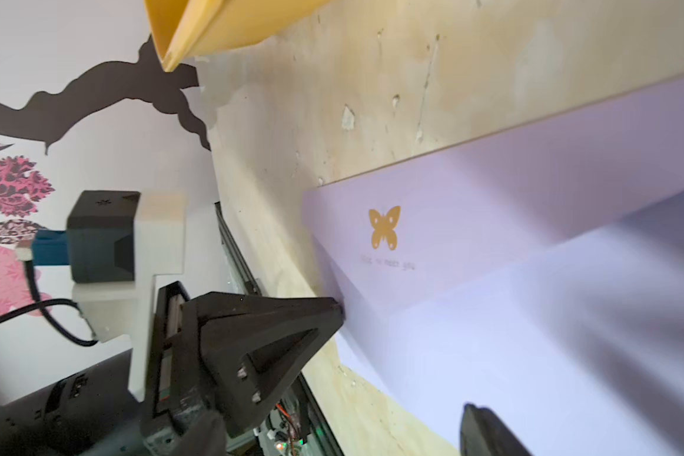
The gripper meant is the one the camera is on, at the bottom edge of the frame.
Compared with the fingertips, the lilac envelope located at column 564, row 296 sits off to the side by 5.4cm right.
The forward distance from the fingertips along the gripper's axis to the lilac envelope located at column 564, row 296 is 1.7cm.
